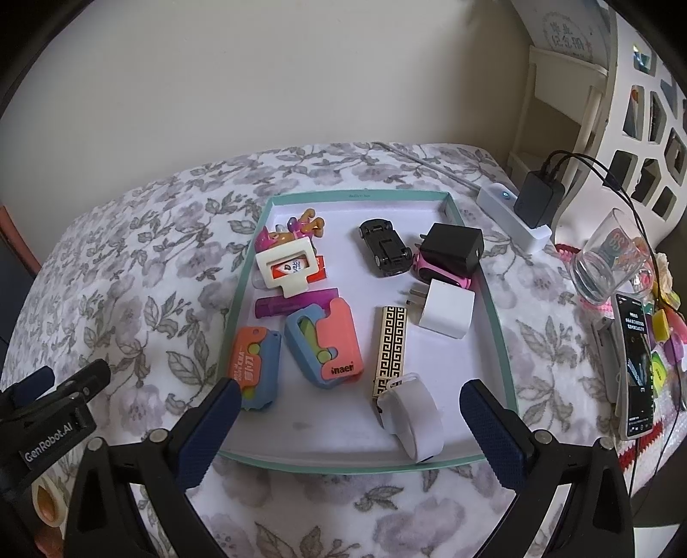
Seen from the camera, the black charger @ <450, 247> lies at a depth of 9 in.
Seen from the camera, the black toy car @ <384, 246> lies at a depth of 10 in.
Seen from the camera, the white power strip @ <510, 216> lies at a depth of 11 in.
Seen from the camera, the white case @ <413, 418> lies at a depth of 5 in.
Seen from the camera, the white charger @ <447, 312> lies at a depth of 8 in.
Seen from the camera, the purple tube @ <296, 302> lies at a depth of 9 in.
